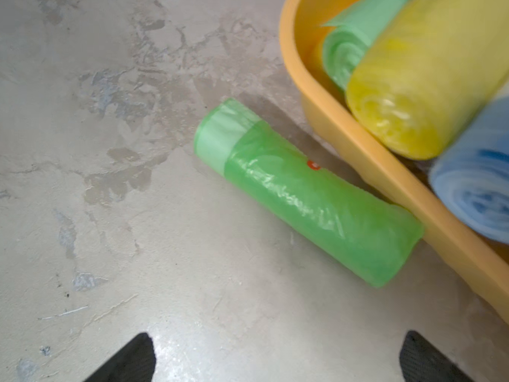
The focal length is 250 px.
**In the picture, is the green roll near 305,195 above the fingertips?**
Yes.

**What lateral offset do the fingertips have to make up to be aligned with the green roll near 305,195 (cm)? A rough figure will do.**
About 2 cm right.

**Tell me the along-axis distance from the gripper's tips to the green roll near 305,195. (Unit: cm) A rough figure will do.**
8 cm along the approach axis.

